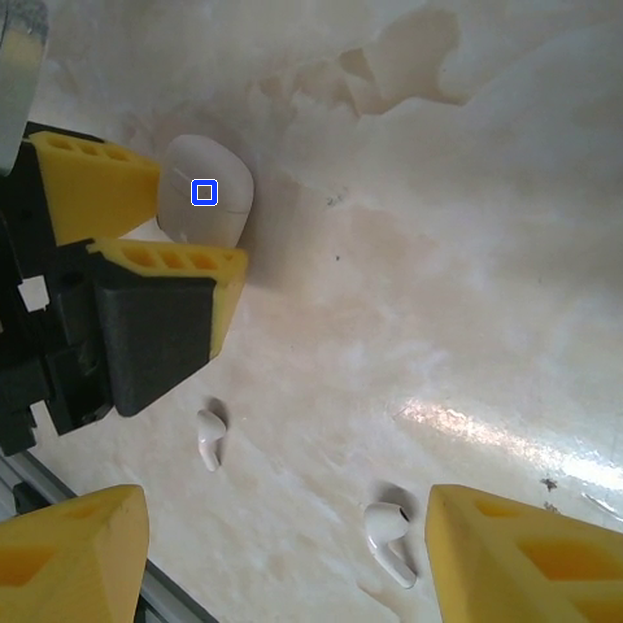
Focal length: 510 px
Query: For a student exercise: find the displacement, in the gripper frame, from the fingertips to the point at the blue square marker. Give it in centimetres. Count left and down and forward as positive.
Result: [+3.0, -3.1, +12.7]
